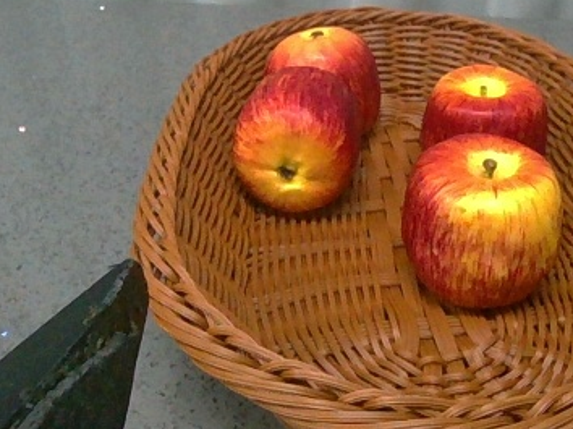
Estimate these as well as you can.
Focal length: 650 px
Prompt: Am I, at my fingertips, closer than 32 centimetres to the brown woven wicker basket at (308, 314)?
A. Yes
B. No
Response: A

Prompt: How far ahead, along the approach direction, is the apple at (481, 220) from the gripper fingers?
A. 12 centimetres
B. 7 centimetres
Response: A

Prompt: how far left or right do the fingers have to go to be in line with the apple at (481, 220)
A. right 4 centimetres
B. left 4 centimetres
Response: A

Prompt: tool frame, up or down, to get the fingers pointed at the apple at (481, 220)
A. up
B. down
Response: B

